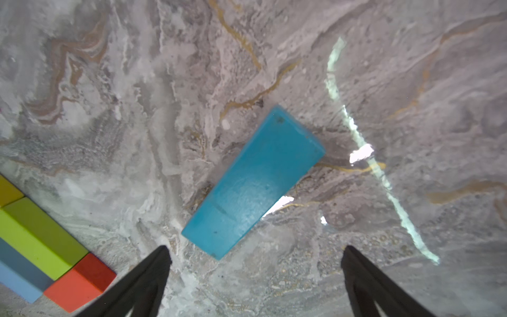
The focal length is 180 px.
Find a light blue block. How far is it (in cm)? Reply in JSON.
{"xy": [282, 151], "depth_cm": 8.0}
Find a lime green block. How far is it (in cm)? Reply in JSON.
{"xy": [59, 243], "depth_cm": 13.8}
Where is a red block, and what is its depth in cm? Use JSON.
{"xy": [85, 282], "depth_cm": 14.0}
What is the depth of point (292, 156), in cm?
8.0
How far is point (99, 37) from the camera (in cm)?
8.8
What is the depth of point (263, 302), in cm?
14.2
